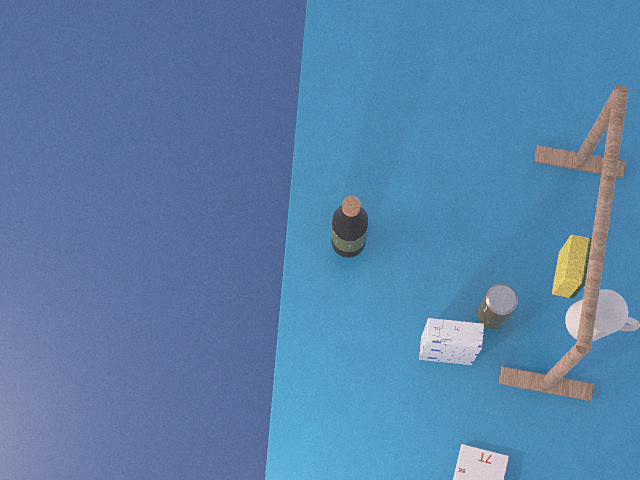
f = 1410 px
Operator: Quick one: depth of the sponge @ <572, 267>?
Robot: ~2.16 metres.
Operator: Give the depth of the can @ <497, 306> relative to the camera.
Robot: ~2.31 metres.
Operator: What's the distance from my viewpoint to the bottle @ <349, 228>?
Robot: ~2.32 metres.
